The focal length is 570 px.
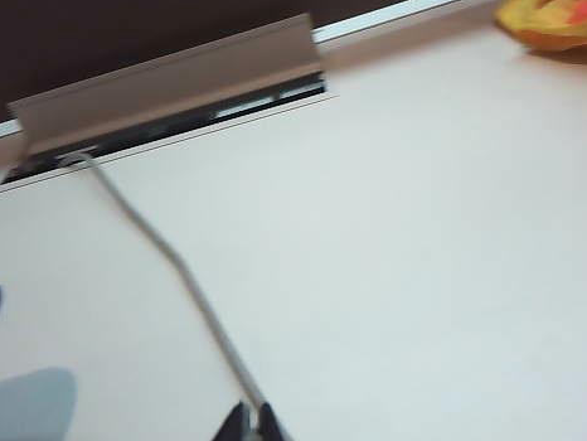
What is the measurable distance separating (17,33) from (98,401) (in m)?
0.478

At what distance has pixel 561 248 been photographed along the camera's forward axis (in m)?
0.339

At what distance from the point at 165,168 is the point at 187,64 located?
15.5 cm

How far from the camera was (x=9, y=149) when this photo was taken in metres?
0.721

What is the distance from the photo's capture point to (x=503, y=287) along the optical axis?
0.331m

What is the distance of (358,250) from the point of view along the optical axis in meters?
0.390

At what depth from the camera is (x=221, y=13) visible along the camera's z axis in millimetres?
644

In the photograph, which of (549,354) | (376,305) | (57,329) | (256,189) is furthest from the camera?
(256,189)

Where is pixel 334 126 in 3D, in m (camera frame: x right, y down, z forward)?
(0.038, -0.088, 0.531)

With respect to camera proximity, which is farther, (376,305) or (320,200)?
(320,200)

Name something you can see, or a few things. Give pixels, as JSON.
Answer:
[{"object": "cable", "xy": [168, 253]}]

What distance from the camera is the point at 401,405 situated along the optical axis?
29.4cm

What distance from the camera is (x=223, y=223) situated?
0.460 meters

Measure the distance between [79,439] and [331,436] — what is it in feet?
0.487

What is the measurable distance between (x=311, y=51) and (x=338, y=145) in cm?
18.8

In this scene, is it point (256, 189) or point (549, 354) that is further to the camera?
point (256, 189)

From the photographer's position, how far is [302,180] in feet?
1.561

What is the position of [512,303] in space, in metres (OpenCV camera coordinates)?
(0.122, 0.046, 0.320)
